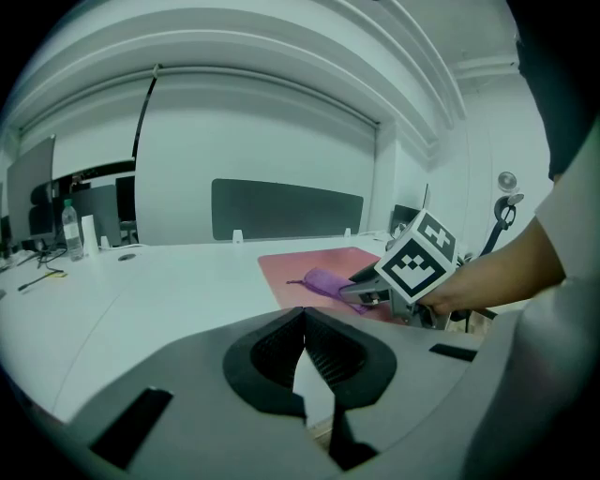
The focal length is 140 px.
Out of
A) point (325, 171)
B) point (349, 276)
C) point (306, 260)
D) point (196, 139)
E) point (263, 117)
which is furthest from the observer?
point (325, 171)

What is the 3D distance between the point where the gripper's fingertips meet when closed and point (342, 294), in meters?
0.159

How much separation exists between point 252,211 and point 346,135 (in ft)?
3.246

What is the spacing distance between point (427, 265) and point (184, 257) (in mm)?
558

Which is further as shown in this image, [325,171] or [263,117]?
[325,171]

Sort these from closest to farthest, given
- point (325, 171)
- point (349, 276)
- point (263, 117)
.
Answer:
point (349, 276) → point (263, 117) → point (325, 171)

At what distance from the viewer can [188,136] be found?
0.530 m

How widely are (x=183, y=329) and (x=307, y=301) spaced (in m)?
0.214

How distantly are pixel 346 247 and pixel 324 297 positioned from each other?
15.93 inches

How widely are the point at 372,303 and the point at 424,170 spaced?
204.9 cm

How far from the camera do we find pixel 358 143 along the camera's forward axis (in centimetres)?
101.9

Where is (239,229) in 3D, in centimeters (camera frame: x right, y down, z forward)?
(-24.5, -3.9, 53.4)

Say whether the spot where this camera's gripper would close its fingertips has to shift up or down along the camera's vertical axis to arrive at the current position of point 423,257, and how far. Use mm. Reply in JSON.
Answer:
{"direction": "up", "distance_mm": 35}

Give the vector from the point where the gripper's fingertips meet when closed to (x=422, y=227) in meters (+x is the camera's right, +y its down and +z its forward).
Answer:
(0.122, -0.066, 0.014)

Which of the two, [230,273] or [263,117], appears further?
[263,117]

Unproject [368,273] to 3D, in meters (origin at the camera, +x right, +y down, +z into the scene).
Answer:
(0.131, 0.067, 0.255)

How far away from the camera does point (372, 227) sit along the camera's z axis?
1233 millimetres

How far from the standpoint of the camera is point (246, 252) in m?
0.469

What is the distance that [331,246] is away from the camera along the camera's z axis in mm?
618

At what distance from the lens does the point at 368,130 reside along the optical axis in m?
1.035

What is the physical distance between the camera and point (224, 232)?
1.670 ft

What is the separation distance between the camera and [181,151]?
0.536 meters

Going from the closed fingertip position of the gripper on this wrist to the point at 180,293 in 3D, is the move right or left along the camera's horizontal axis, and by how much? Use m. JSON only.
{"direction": "left", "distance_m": 0.249}

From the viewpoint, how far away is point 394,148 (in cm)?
96.7

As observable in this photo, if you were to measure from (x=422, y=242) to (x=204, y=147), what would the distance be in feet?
3.048

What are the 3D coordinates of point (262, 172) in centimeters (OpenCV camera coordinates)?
(-22.4, -38.7, 77.0)

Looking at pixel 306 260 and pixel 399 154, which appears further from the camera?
pixel 399 154
